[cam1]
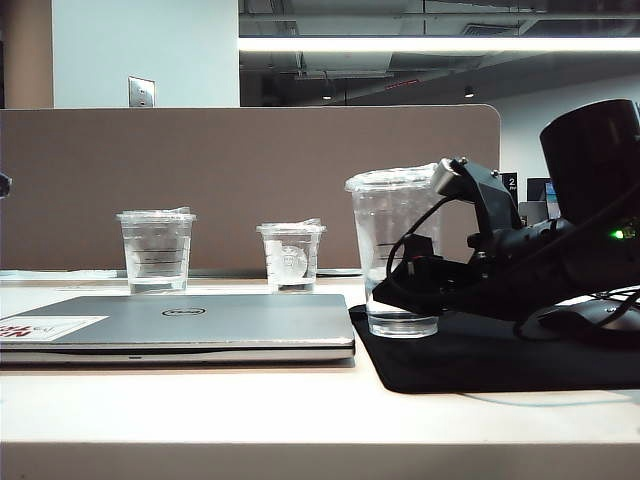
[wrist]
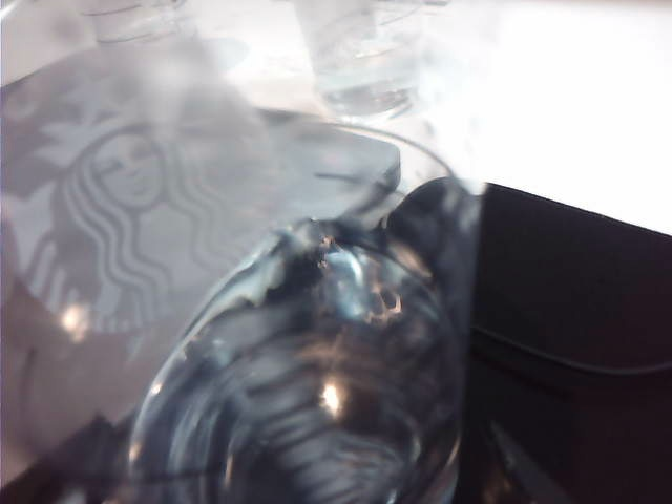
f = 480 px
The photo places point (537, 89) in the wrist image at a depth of 11 inches.
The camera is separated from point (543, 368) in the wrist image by 6 inches.
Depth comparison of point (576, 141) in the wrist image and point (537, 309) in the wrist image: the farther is point (576, 141) in the wrist image.
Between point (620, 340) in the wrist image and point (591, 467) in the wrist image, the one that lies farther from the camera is point (620, 340) in the wrist image.
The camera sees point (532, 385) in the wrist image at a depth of 6 inches.
